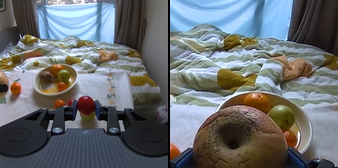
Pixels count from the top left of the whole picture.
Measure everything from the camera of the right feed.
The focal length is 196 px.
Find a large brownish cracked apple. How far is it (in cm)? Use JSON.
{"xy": [239, 153], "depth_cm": 11.5}
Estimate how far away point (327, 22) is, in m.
1.30
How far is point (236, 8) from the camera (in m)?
1.41
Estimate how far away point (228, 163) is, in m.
0.11
